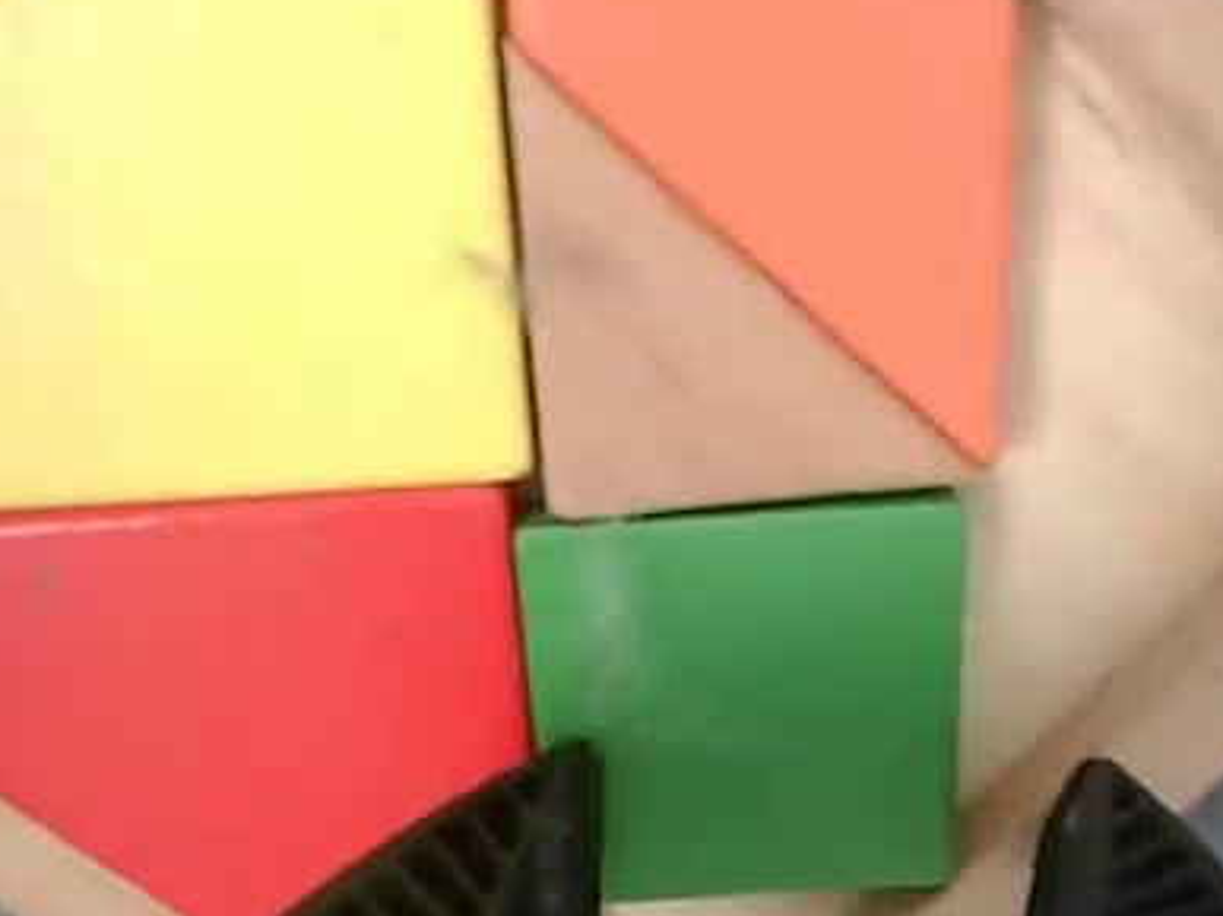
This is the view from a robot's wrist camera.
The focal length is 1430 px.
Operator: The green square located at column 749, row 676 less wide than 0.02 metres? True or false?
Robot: False
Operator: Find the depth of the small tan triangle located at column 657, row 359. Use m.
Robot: It's about 0.114 metres away.
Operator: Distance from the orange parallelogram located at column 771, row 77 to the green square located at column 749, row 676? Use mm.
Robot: Straight line: 49 millimetres.
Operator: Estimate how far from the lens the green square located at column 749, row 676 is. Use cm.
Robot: It's 12.4 centimetres away.
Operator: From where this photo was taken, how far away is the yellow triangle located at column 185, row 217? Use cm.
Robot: About 10.9 centimetres.
